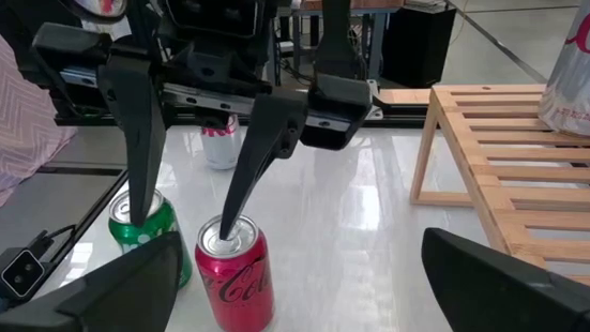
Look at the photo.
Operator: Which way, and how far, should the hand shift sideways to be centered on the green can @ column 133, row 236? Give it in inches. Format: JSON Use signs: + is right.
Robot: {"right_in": -5.7}
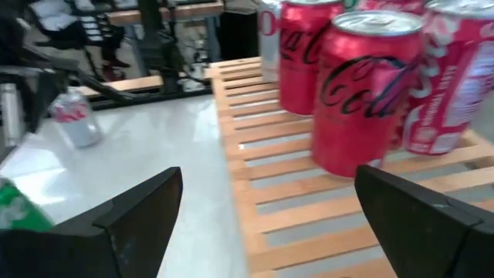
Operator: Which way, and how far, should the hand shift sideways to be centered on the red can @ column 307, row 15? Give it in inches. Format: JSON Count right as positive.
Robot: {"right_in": 1.8}
